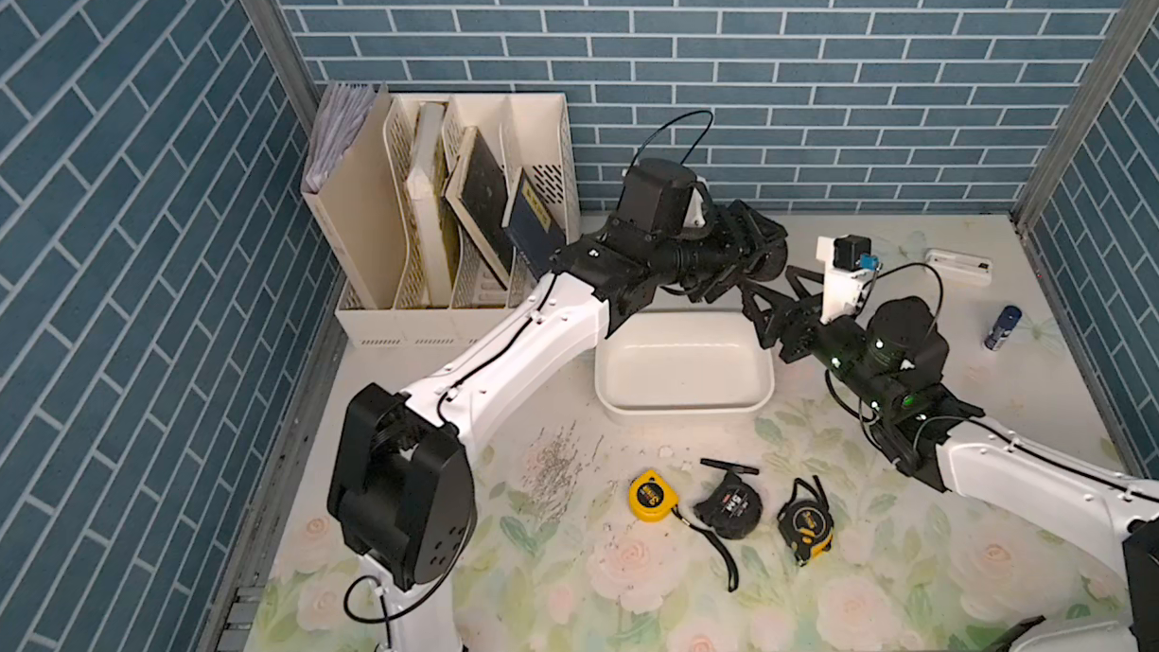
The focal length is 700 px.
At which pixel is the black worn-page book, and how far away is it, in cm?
(475, 195), 100.4 cm
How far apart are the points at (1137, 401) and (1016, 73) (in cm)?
51.2
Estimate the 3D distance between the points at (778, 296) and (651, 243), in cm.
16.7
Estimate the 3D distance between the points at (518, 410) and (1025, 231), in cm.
108.5
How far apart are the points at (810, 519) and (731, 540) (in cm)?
10.1
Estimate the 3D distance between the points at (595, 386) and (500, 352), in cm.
42.4
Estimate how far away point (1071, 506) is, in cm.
50.8
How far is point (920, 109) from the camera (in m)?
1.112
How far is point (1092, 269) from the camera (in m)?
1.098
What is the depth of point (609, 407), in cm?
92.3
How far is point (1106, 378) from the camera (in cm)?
107.2
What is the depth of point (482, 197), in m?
1.029
